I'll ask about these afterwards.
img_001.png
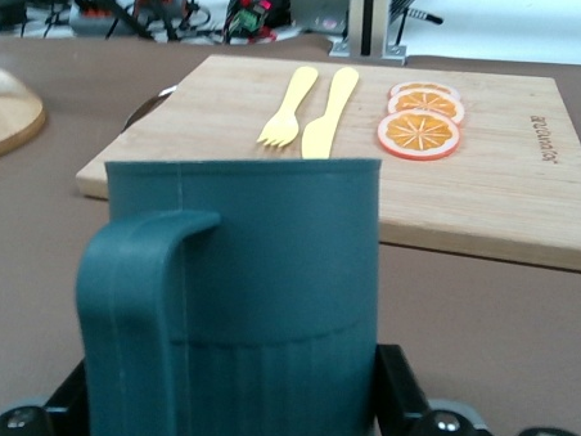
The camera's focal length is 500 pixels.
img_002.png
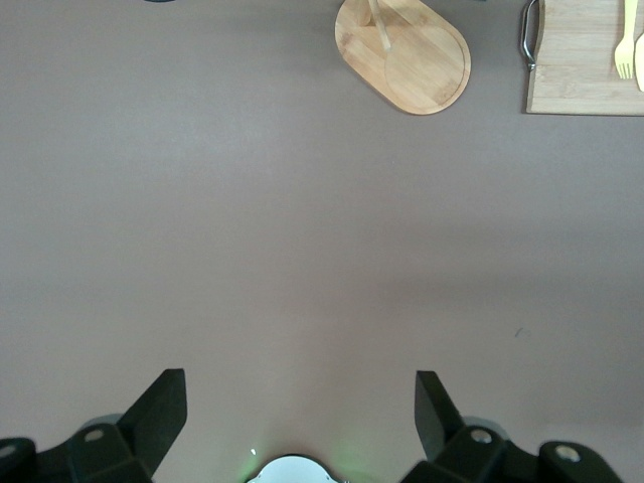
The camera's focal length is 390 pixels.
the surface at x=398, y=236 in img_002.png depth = 63.6 cm.
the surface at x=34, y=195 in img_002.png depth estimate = 63.4 cm.
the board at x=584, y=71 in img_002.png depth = 57.0 cm.
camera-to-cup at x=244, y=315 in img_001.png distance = 11.0 cm.
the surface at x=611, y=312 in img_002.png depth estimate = 65.1 cm.
